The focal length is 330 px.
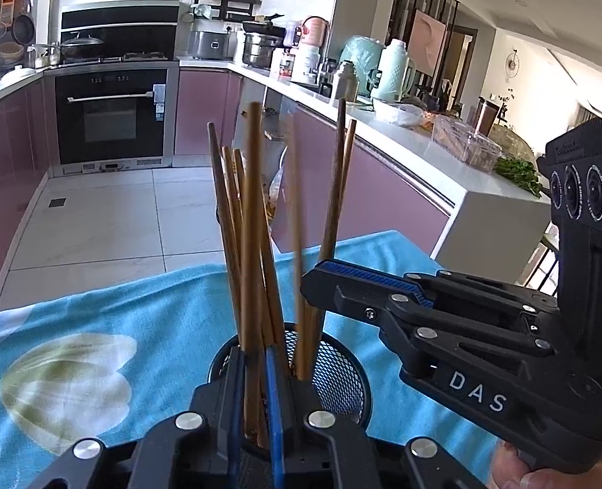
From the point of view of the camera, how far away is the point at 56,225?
56.50 inches

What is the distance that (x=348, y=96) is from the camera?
1217 millimetres

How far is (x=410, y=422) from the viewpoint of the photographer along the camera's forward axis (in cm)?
25.7

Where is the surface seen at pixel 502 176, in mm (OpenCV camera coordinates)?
(614, -213, 859)

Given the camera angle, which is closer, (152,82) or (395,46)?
(395,46)

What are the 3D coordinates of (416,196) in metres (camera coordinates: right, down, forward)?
(0.268, -0.112, 0.731)

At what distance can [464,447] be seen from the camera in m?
0.24

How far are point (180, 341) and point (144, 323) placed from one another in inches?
1.57

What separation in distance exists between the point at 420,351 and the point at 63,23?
9.137 feet

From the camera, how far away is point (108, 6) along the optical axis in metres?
1.64

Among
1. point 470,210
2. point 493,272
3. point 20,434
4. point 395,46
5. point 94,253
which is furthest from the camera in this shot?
point 94,253

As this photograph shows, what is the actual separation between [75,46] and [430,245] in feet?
7.71

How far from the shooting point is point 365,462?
6.2cm

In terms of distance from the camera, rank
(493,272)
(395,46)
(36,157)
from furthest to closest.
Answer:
(36,157) > (395,46) > (493,272)

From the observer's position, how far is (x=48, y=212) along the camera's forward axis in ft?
4.95

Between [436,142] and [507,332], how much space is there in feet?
3.14

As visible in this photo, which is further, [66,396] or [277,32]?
[277,32]

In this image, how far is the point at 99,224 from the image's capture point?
1536 millimetres

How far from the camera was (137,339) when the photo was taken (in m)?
0.26

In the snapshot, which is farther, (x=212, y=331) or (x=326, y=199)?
(x=326, y=199)

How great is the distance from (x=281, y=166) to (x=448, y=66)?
11.179 feet

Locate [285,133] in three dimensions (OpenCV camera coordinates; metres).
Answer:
(-0.064, -0.529, 1.530)

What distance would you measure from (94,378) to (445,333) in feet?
0.85
